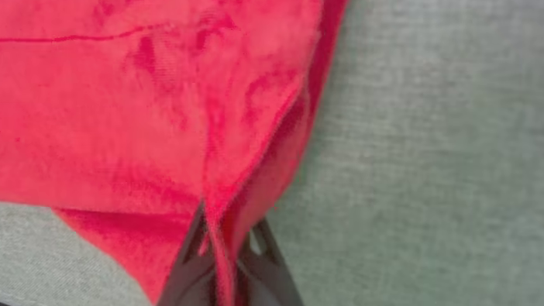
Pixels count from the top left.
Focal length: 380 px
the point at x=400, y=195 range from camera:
0.10 meters.
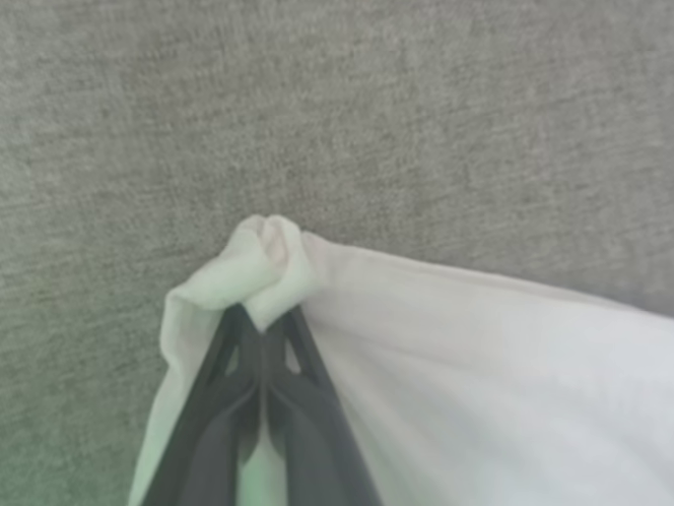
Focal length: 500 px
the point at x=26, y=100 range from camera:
0.08 meters.
